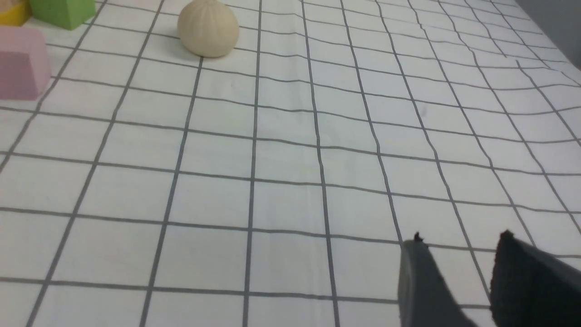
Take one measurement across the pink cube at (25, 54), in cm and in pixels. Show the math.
True span ≈ 4.7 cm
Opposite edges: (25, 27), (25, 99)
Span in pixels = 99 − 27 = 72 px
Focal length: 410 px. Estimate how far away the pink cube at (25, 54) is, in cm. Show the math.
Depth = focal length × true span ÷ span in pixels = 410 × 4.7 ÷ 72 = 26.8 cm
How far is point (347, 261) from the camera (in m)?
0.243
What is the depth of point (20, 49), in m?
0.259
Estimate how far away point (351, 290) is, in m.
0.230
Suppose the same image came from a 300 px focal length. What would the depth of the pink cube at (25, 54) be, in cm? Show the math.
Depth = focal length × true span ÷ span in pixels = 300 × 4.7 ÷ 72 = 19.6 cm
